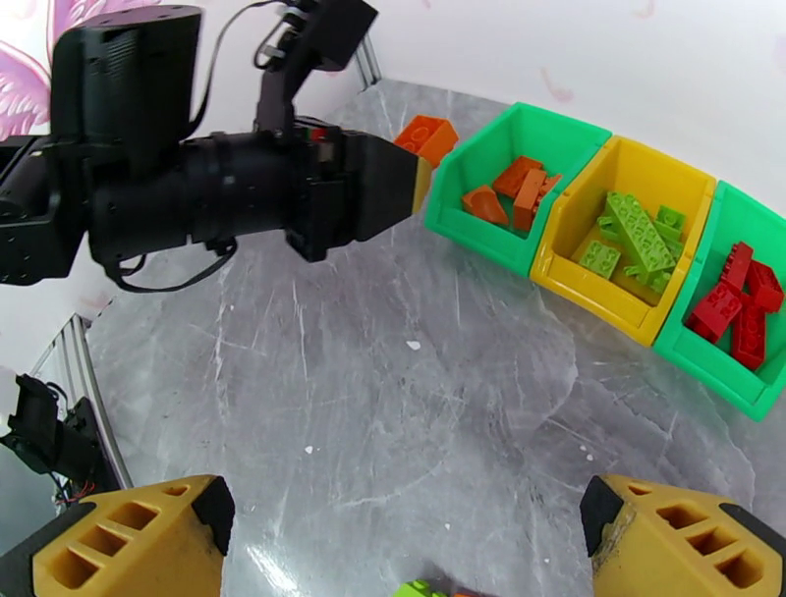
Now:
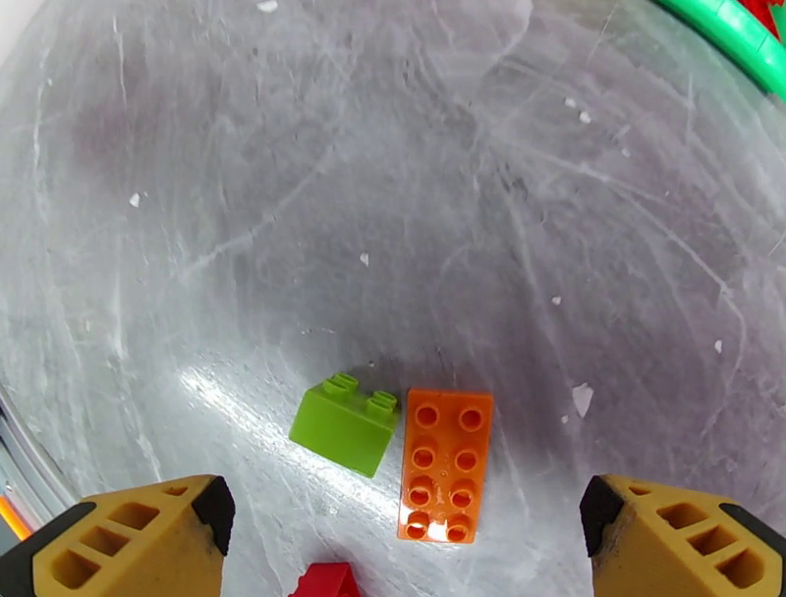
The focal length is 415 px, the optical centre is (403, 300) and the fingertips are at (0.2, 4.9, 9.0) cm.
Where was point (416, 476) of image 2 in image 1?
out of view
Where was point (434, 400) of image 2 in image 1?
out of view
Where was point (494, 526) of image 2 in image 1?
out of view
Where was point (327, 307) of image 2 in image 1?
[421, 546]
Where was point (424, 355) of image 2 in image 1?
[468, 579]
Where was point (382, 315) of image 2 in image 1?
[450, 556]
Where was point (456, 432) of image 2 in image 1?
out of view
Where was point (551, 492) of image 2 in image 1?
out of view
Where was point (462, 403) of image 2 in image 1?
out of view
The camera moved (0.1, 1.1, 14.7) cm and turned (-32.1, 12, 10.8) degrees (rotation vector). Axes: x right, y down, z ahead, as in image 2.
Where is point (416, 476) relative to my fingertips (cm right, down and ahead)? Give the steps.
Match in image 1: out of view, so can't triangulate
Estimated depth: about 14.7 cm
Right of the camera: about 0.5 cm
Down from the camera: about 6.7 cm
Offset = (right, down, depth) - fingertips = (0.5, 6.7, 14.7) - (0.2, 4.9, 9.0) = (0.3, 1.8, 5.7) cm
Between the fingers? no
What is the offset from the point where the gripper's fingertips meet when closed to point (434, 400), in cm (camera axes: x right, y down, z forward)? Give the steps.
Match in image 1: out of view, so can't triangulate
Estimated depth: about 14.7 cm
Right of the camera = (x - centre x) * depth / focal length = (434 - 403) * 14.7 / 415 = 1.1 cm
Down from the camera = (y - centre y) * depth / focal length = (400 - 300) * 14.7 / 415 = 3.5 cm
Offset = (right, down, depth) - fingertips = (1.1, 3.5, 14.7) - (0.2, 4.9, 9.0) = (0.9, -1.4, 5.7) cm
Between the fingers? no
